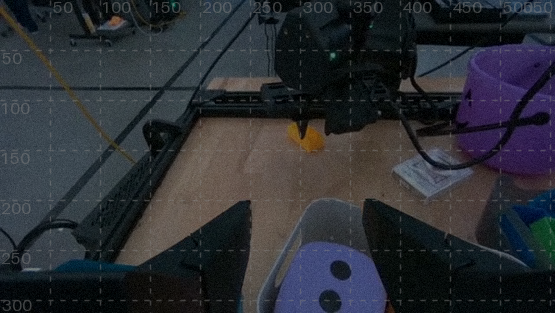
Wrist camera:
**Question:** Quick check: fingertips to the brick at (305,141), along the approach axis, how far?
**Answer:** About 14.0 inches

